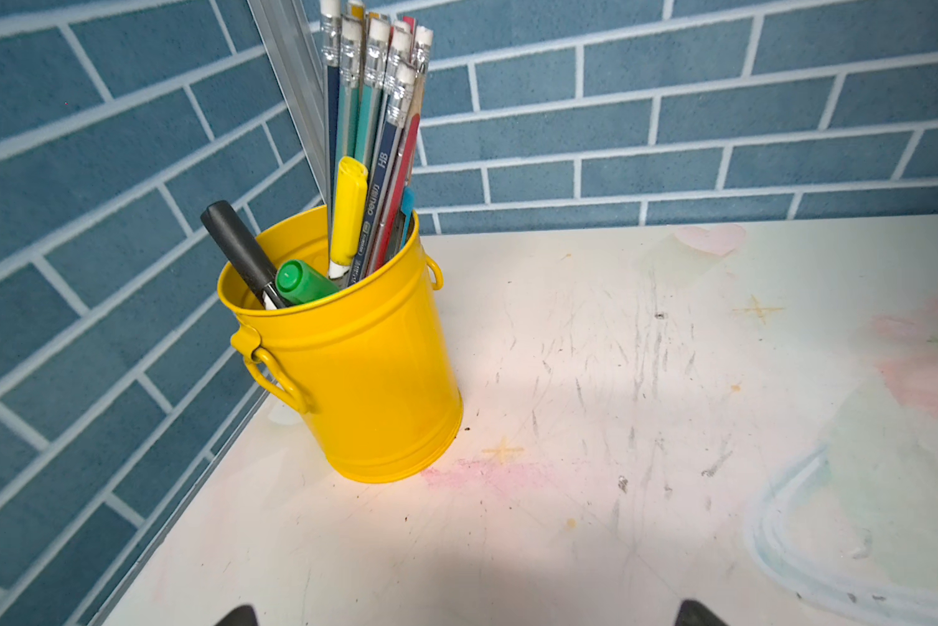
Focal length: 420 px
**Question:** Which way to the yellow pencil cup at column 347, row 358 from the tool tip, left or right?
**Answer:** Left

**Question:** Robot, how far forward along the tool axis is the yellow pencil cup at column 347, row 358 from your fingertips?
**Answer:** 106 mm

